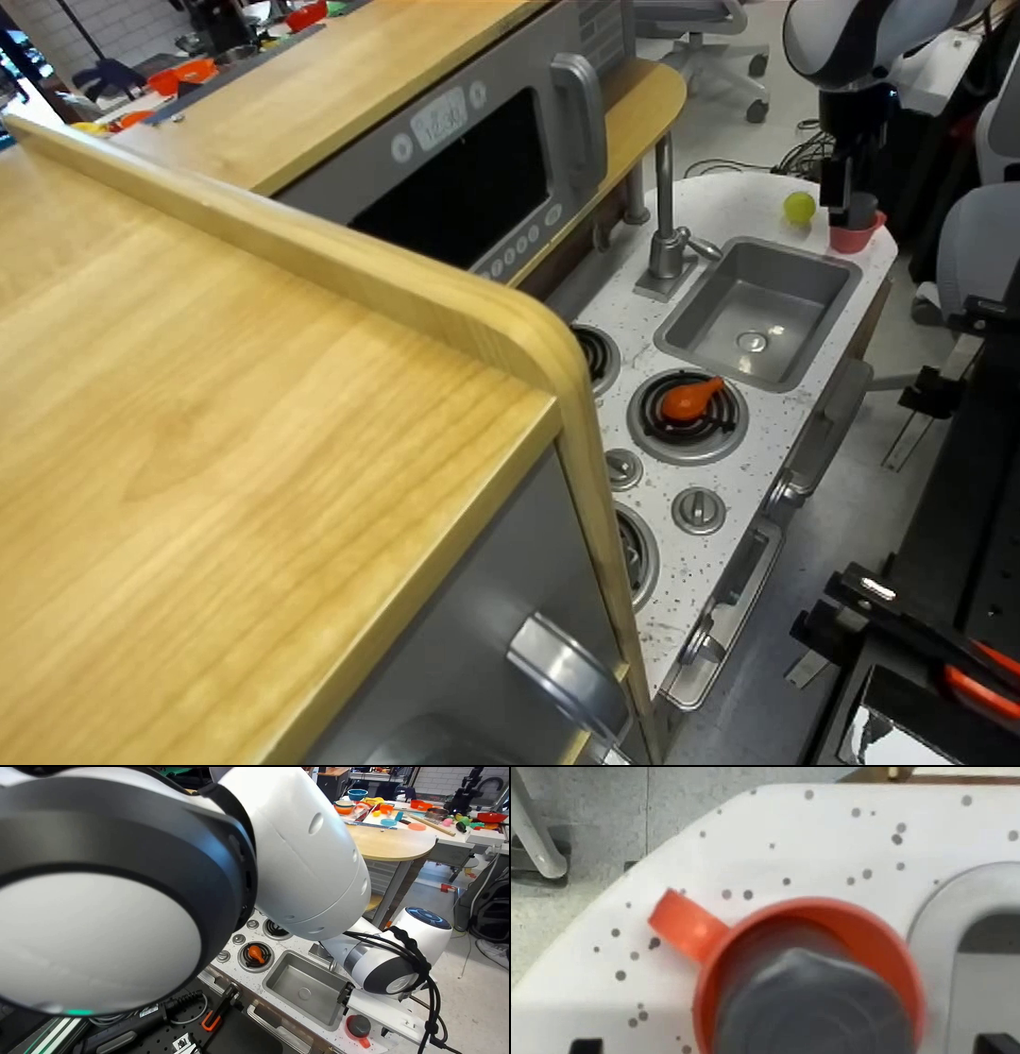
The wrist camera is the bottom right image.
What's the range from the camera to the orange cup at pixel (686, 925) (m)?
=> 0.176 m.
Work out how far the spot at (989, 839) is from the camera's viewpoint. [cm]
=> 21.2 cm.
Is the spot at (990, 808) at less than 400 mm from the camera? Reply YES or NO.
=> YES.
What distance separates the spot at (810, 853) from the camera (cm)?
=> 20.7 cm.
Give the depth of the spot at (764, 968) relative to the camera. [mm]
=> 137 mm.
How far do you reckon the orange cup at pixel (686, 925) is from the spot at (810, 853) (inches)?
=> 2.0 in.
